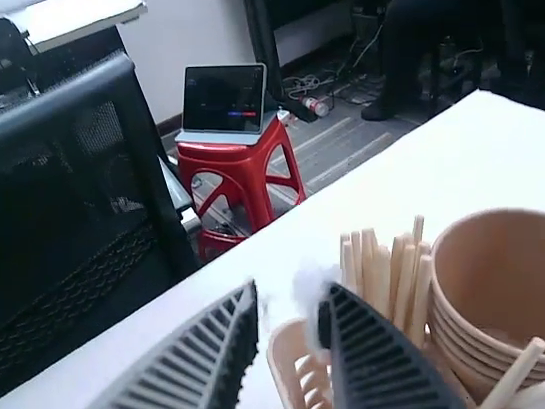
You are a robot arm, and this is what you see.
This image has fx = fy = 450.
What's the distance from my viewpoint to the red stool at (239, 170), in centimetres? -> 123.1 centimetres
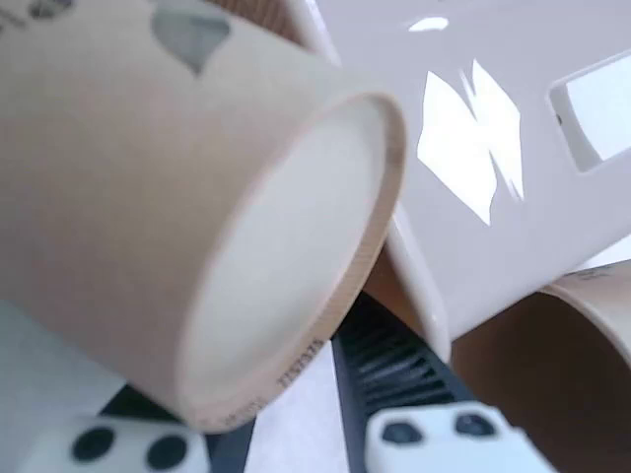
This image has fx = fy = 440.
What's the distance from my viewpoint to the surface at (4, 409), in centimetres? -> 12.3 centimetres
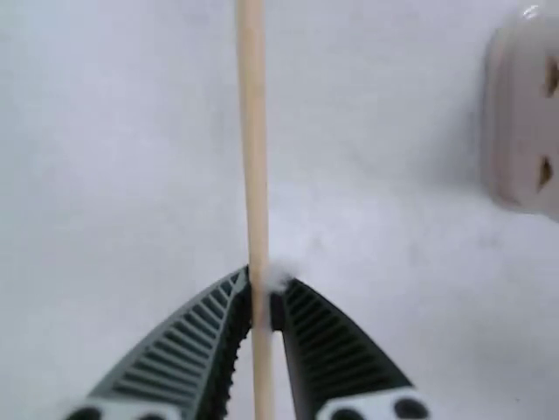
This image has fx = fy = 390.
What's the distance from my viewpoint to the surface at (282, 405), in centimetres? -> 18.5 centimetres
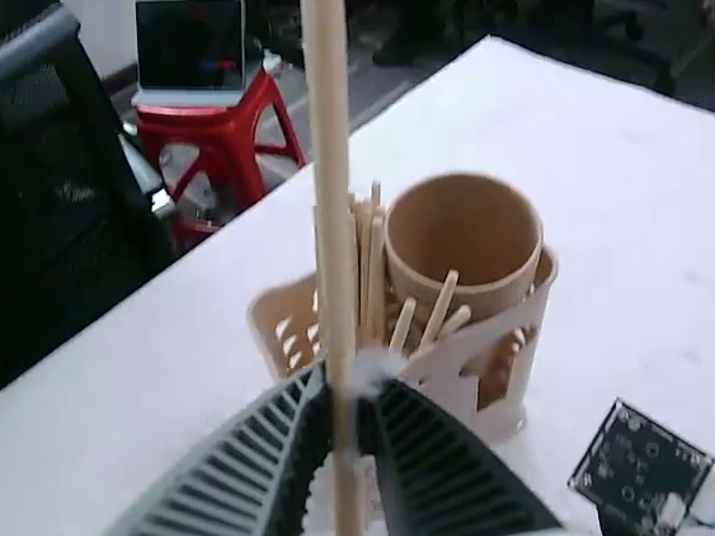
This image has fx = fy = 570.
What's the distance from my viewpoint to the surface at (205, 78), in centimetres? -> 127.9 centimetres
